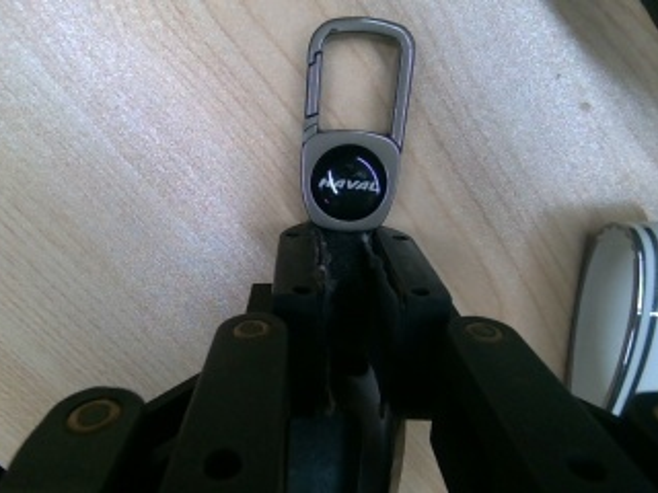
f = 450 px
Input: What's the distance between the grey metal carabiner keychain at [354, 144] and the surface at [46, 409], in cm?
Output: approximately 10.8 cm
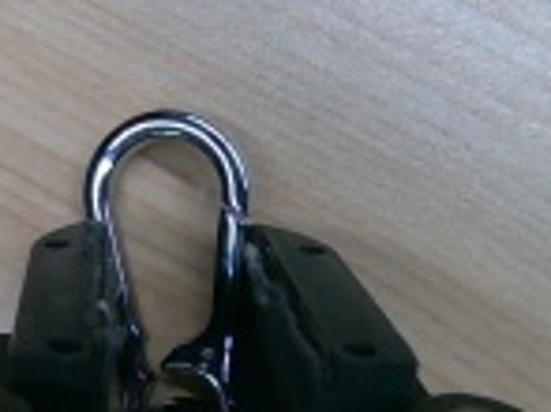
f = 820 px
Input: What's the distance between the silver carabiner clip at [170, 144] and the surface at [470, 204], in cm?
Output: approximately 4.1 cm
